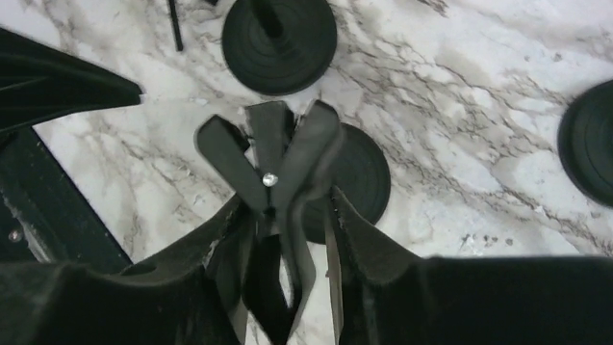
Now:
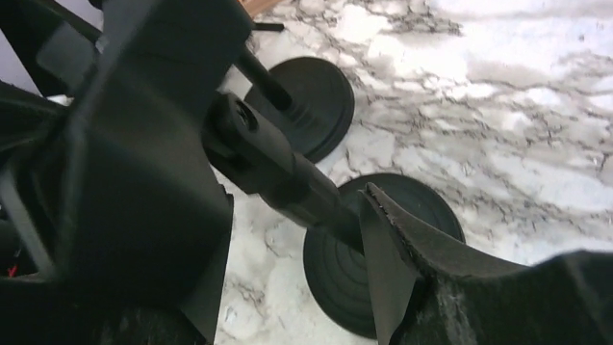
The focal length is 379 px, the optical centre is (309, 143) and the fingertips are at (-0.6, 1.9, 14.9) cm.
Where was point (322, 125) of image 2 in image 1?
[306, 64]
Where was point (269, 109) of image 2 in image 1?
[259, 32]
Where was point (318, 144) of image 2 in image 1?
[298, 81]
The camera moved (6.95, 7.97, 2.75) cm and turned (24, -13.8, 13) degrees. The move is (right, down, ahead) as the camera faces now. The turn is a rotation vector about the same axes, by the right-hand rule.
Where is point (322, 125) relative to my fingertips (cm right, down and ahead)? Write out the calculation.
In image 1: (306, 64)
Lens distortion: small
Corrected for the turn = (306, 64) rotated by (-24, 13.8, -13) degrees = (400, 217)
Parallax in y = 217 - 125 = 92 px
Pixels from centre = 217 - 143 = 74 px
Depth = (focal length · move down - pixels from centre · move ahead) / parallax = (379 · 7.97 - 74 · 2.75) / 92 = (3020.63 - 203.5) / 92 = 2817.13 / 92 = 30.6 cm
Right of the camera = (x - centre x) · depth / focal length = (322 - 309) · 30.6 / 379 = 1.0 cm
Down from the camera = (y - centre y) · depth / focal length = (125 - 143) · 30.6 / 379 = -1.5 cm
From the fingertips = (right, down, depth) - fingertips = (1.0, -1.5, 30.6) - (-0.6, 1.9, 14.9) = (1.6, -3.4, 15.7) cm
Is that point where the fingertips would close? no
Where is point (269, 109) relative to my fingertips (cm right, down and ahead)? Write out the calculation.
In image 1: (259, 32)
Lens distortion: small
Corrected for the turn = (259, 32) rotated by (-24, 13.8, -13) degrees = (346, 197)
Parallax in y = 197 - 109 = 88 px
Pixels from centre = 197 - 143 = 54 px
Depth = (focal length · move down - pixels from centre · move ahead) / parallax = (379 · 7.97 - 54 · 2.75) / 88 = (3020.63 - 148.5) / 88 = 2872.13 / 88 = 32.6 cm
Right of the camera = (x - centre x) · depth / focal length = (269 - 309) · 32.6 / 379 = -3.4 cm
Down from the camera = (y - centre y) · depth / focal length = (109 - 143) · 32.6 / 379 = -2.9 cm
From the fingertips = (right, down, depth) - fingertips = (-3.4, -2.9, 32.6) - (-0.6, 1.9, 14.9) = (-2.8, -4.8, 17.7) cm
Is that point where the fingertips would close? no
